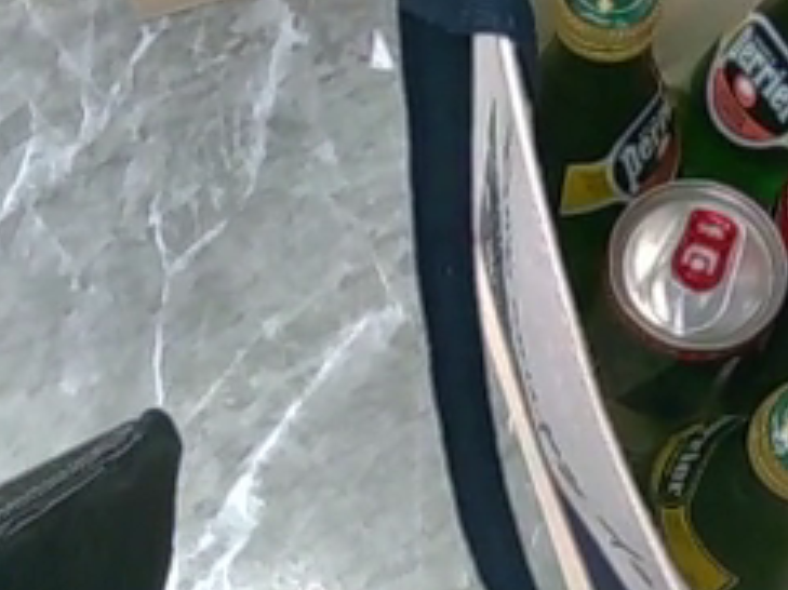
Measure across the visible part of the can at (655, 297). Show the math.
Real span ≈ 4.4 cm
Edge pixels: (607, 261), (733, 357)
Apparent span = √((733 - 607)² + (357 - 261)²) = 158 px
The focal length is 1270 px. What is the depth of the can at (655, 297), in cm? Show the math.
Depth = focal length × real span / apparent span = 1270 × 4.4 / 158 = 35.4 cm
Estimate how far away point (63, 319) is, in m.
0.474
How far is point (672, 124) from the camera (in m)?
0.388
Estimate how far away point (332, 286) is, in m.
0.488
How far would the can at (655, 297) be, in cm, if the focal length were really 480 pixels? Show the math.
Depth = focal length × real span / apparent span = 480 × 4.4 / 158 = 13.4 cm
